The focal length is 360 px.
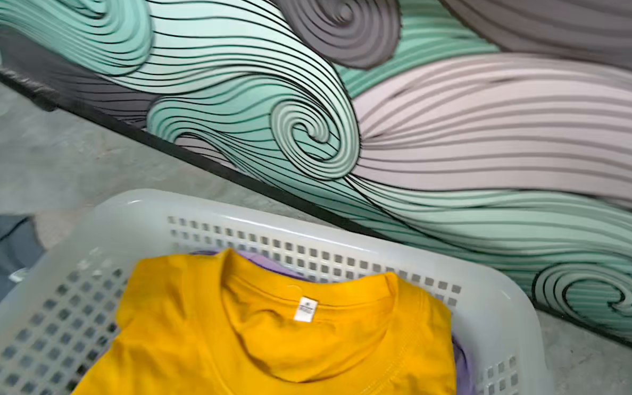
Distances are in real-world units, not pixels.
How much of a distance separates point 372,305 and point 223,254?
0.13 m

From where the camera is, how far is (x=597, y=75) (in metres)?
0.21

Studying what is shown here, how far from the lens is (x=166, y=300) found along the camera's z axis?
1.014 feet

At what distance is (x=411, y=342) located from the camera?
268 millimetres

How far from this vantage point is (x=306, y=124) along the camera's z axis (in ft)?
1.25

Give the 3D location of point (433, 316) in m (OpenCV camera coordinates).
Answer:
(0.092, 0.085, 0.275)

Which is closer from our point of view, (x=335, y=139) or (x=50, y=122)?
(x=335, y=139)

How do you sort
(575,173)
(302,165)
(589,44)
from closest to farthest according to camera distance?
(589,44), (575,173), (302,165)

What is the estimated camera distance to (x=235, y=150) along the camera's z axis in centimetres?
47.3

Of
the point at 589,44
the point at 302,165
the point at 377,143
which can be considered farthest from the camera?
the point at 302,165

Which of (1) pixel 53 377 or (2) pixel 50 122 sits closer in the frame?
(1) pixel 53 377

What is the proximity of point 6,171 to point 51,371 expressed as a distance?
11.02 inches

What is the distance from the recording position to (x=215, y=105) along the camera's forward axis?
0.43 metres

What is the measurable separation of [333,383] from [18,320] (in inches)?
9.01

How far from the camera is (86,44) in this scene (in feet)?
1.53

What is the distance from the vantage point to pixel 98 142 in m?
0.49

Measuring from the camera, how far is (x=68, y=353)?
1.018ft

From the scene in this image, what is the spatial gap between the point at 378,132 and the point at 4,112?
1.674 feet

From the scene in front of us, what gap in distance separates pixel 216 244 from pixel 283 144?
13.5 centimetres

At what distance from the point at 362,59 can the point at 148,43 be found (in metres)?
0.27

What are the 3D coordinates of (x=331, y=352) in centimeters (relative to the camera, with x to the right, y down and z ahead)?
(1.4, 11.0, 28.4)

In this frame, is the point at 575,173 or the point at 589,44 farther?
the point at 575,173

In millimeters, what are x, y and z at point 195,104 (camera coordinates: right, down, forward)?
(-143, -107, 445)
